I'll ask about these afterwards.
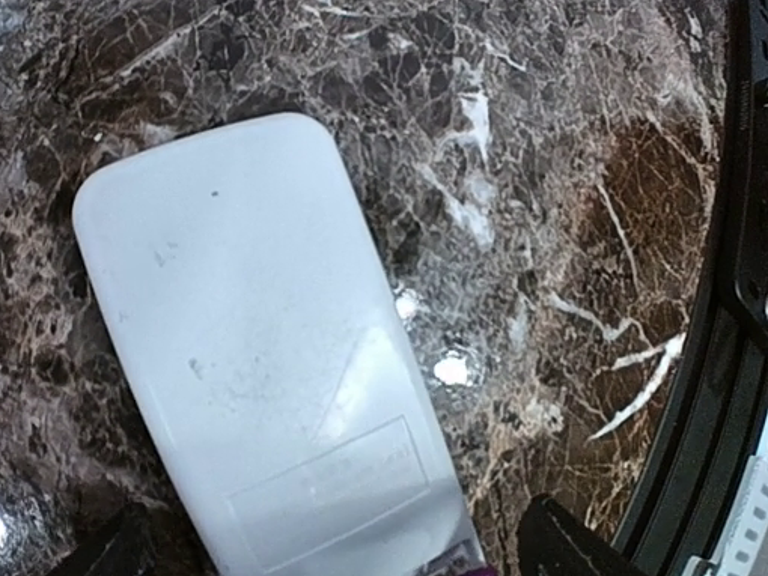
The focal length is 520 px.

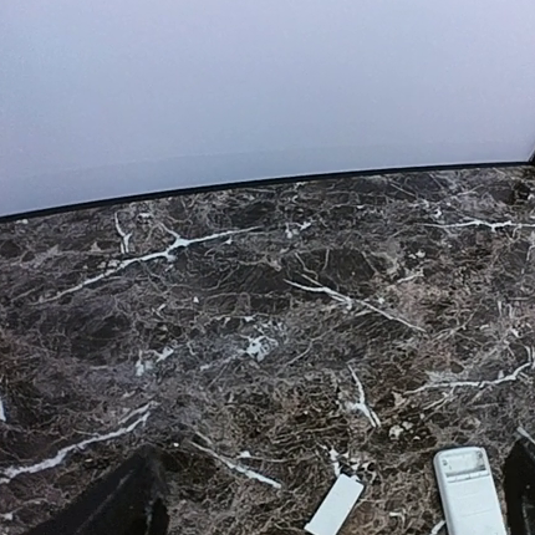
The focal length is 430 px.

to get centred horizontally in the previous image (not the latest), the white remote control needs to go right.
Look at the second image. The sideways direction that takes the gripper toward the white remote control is right.
